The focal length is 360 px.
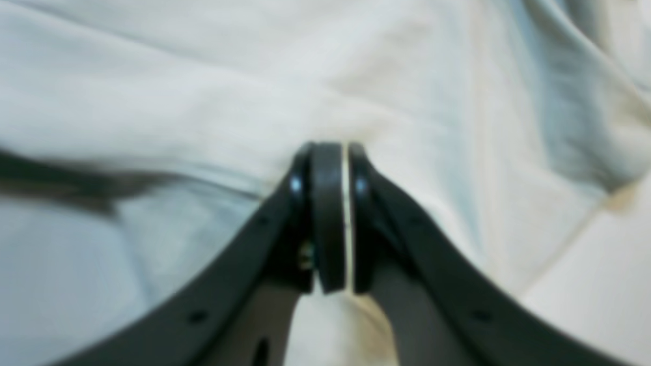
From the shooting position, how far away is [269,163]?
16.0cm

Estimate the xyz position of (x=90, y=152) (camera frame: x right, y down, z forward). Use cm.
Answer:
(-9.6, -1.3, 15.1)

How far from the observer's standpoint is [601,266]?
0.184 meters

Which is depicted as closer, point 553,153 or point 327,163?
point 327,163

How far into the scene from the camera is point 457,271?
67 mm

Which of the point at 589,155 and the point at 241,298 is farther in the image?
the point at 589,155

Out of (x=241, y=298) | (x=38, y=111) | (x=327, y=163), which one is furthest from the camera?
(x=38, y=111)

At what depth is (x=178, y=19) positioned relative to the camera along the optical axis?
16.0 cm

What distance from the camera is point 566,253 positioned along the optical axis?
0.596 ft

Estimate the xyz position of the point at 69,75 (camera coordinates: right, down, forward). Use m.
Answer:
(-0.107, -0.045, 0.156)

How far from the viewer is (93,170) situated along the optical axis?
15.4 centimetres

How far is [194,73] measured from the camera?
0.525 ft

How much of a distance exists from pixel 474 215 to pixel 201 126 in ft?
0.435

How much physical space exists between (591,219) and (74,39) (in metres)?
0.261

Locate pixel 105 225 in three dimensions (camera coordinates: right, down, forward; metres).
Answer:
(-0.096, 0.019, 0.161)

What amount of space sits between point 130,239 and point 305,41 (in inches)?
4.64

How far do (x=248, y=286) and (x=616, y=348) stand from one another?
226 mm

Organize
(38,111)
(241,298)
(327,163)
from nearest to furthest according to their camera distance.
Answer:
(241,298) < (327,163) < (38,111)

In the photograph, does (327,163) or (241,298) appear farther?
(327,163)

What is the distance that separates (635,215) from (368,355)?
16.4cm

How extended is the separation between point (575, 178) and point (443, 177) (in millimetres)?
75

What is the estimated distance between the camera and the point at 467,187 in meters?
0.168

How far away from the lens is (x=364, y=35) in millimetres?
164
